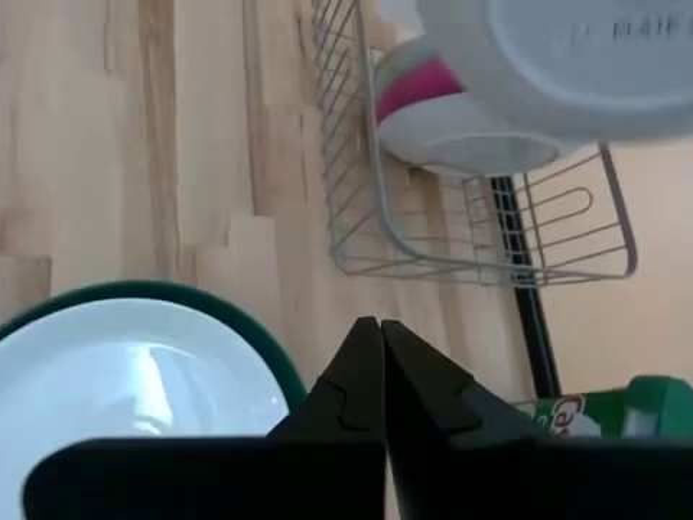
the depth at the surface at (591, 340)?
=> The depth is 65.6 cm.
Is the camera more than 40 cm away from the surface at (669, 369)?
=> yes
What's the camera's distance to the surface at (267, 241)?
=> About 43.4 cm.
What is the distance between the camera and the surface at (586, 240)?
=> 71.4 cm or so.
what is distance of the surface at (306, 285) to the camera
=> It's about 44.1 cm away.
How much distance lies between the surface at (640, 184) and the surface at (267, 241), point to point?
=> Estimated: 78.1 cm.
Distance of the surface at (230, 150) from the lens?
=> It's roughly 44.1 cm from the lens.
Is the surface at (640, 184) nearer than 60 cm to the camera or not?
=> no
